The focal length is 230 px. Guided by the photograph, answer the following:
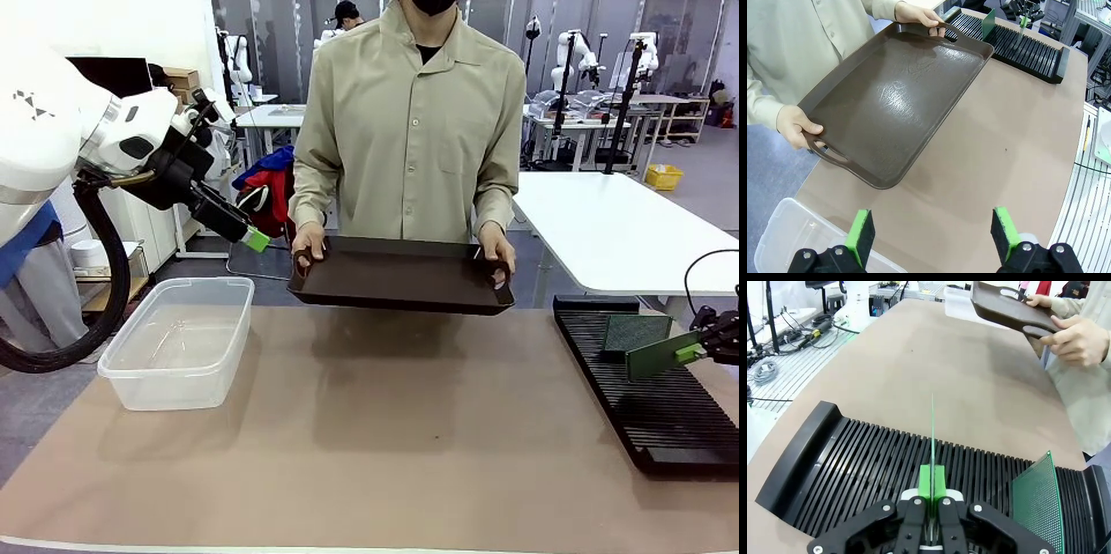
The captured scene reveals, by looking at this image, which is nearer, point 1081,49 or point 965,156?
point 965,156

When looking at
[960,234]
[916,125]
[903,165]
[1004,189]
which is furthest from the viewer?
[1004,189]

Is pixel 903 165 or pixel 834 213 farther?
pixel 834 213

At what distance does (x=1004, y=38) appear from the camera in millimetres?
711

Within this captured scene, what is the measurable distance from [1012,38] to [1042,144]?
0.41 m

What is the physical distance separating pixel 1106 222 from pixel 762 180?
211.3 centimetres

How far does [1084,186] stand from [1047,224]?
0.29 metres

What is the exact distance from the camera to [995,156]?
0.52m

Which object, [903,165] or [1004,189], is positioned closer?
[903,165]

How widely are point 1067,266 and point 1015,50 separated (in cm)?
73.2

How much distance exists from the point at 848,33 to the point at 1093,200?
883 millimetres

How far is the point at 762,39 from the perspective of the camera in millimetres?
366

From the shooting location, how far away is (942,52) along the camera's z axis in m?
0.50

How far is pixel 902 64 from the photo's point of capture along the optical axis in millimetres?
491

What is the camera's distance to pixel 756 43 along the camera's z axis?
36.2cm

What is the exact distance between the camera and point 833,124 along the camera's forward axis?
1.397 ft

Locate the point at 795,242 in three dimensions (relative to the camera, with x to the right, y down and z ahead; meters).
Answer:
(-0.321, 0.250, 0.431)

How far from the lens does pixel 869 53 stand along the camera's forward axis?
52.3 cm

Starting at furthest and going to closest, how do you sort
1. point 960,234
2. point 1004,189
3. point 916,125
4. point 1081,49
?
1. point 1081,49
2. point 1004,189
3. point 960,234
4. point 916,125

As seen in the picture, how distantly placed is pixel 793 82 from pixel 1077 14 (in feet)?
4.49

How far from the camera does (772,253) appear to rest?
0.36 m

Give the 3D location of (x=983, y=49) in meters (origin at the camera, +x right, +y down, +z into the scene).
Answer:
(0.122, -0.195, 0.470)

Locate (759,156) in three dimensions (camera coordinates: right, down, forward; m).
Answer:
(-1.461, 0.162, 1.543)
